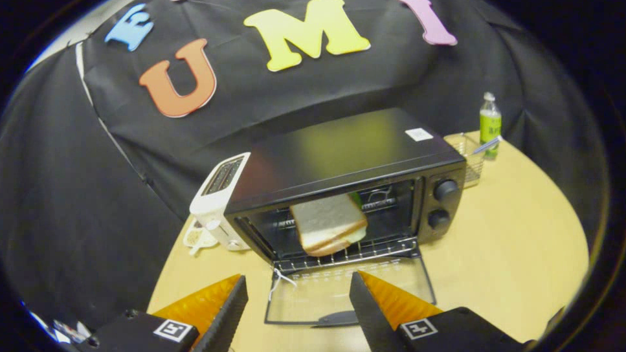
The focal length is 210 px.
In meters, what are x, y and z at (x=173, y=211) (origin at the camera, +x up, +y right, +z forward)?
(-0.172, -0.647, 0.796)

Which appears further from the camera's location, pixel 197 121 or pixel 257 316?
pixel 197 121

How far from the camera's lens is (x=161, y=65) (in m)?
0.504

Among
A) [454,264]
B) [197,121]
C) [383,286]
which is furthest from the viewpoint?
[197,121]

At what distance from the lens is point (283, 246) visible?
0.374 m

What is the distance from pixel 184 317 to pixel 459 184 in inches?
13.02

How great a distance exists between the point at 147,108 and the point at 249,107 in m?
0.426

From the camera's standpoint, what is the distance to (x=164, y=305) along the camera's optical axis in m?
0.309

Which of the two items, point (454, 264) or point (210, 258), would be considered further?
point (210, 258)

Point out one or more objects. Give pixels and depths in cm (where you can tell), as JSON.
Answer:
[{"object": "white pop-up toaster", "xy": [217, 201], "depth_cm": 36.2}, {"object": "wire rack", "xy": [347, 253]}, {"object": "green bottle", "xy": [489, 123]}, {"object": "black toaster oven", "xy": [344, 154], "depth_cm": 31.2}, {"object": "wooden table", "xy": [514, 264]}, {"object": "clear container", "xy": [473, 160]}]

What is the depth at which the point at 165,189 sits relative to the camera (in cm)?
73.9

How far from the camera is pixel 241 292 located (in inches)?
4.56

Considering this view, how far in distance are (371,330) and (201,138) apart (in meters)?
0.789

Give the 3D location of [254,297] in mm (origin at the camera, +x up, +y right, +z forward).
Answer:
(-266, -111, 322)

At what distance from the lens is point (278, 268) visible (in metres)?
0.342

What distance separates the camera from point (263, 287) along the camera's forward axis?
34.1cm

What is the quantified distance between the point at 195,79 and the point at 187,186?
1.635 feet

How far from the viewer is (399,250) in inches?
11.92
